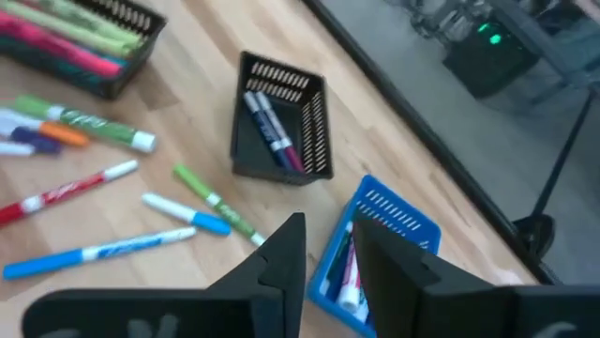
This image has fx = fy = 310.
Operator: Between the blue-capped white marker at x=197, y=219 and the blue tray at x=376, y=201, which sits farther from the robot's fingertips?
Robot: The blue tray.
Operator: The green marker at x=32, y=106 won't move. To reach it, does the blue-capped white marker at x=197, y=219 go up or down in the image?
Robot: Up.
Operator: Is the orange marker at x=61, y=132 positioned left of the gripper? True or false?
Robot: True.
